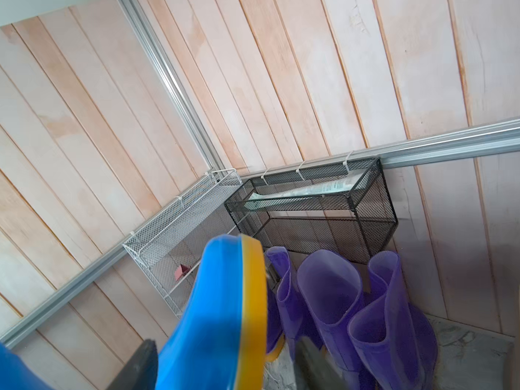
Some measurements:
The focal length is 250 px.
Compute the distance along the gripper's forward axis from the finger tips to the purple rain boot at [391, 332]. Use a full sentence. The forward distance from the fingertips along the approach axis to the purple rain boot at [391, 332] is 15.8 cm.
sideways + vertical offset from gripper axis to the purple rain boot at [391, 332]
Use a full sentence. To center the purple rain boot at [391, 332] on the tool axis, the gripper moves 20.7 cm to the right and 18.2 cm down.
